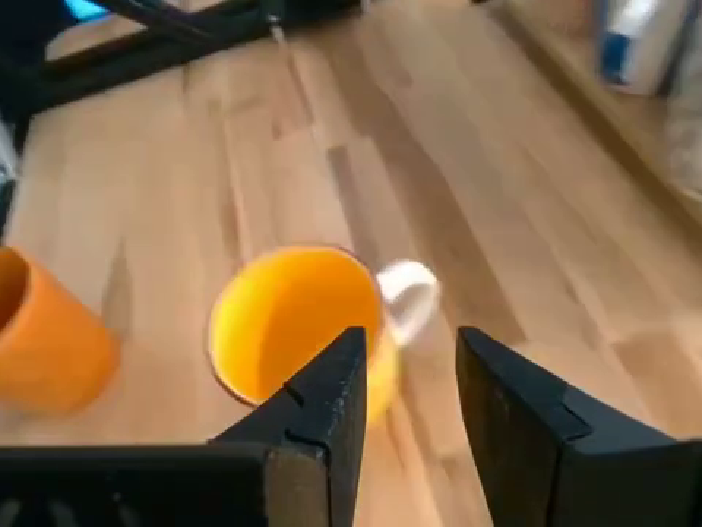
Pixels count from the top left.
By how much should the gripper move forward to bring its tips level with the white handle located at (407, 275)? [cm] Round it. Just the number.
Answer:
13
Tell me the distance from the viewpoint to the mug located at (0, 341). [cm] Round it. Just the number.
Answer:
26
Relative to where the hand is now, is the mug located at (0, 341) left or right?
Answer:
left
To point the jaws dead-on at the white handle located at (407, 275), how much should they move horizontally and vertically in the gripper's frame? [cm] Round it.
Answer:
right 1, down 4
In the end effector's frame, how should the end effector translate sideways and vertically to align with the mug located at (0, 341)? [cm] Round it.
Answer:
left 21, down 7
